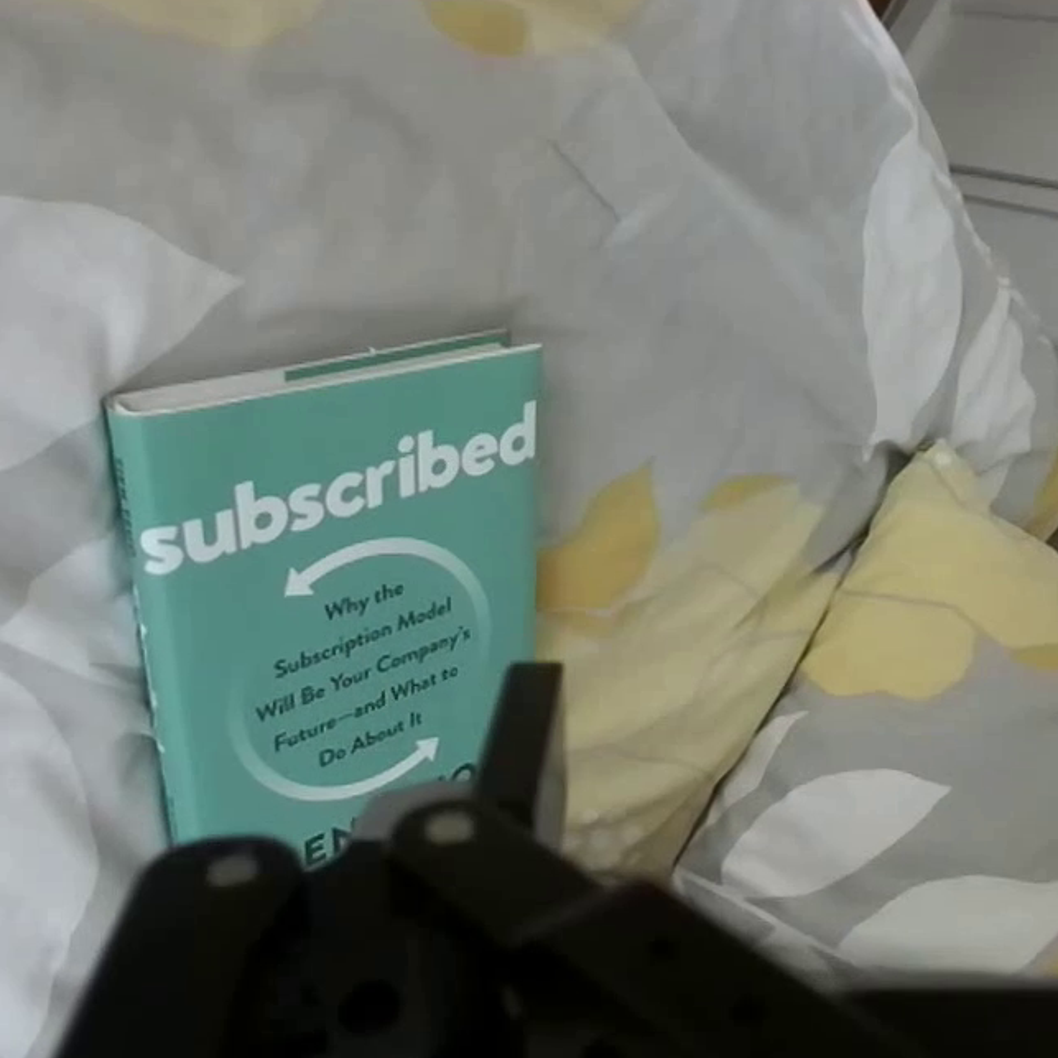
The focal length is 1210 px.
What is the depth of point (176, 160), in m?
0.377
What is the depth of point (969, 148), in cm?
145.0
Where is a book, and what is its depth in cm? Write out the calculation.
Location: (336, 596)
Endpoints: (139, 637), (536, 578)
Size in pixels = sqrt((536 - 139)^2 + (637 - 578)^2) = 401 px
Physical size ≈ 16.2 cm
Distance from the camera = focal length * physical size / size in pixels = 1210 * 16.2 / 401 = 48.9 cm
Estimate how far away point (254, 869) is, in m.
0.106
